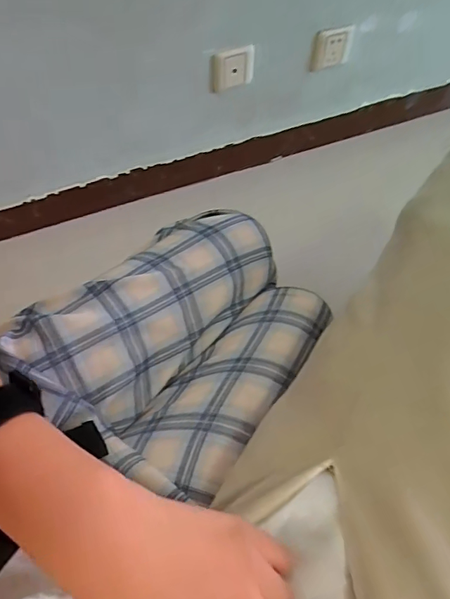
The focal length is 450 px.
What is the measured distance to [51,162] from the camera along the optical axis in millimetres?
901

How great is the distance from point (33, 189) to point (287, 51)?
585 mm

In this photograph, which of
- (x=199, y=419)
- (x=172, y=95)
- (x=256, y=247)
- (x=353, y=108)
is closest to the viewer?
(x=199, y=419)

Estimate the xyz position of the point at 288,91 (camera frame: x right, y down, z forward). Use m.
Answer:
(0.136, -0.445, 0.961)

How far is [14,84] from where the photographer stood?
2.271ft

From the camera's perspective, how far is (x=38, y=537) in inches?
8.00

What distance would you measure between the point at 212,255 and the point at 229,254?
0.019 meters

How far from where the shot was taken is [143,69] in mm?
776

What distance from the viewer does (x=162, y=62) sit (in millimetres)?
778

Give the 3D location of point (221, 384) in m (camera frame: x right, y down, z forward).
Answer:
(-0.003, 0.074, 0.388)

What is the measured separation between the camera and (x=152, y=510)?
220 mm

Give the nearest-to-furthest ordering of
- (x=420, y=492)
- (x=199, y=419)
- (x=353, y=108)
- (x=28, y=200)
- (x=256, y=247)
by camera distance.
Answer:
(x=420, y=492)
(x=199, y=419)
(x=256, y=247)
(x=28, y=200)
(x=353, y=108)

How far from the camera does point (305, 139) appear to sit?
109.8cm

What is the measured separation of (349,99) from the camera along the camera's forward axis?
103.0 cm

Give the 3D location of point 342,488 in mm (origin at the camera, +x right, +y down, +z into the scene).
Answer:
(68, 110, 261)

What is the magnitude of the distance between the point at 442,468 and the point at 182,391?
22.5 centimetres

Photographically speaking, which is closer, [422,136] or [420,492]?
[420,492]

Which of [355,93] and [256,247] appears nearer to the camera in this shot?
[256,247]

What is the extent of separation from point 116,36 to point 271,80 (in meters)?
0.365

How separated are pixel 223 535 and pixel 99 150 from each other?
0.863 metres

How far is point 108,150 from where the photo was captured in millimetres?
936

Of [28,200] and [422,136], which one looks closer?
[28,200]

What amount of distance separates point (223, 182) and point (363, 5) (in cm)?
46.4
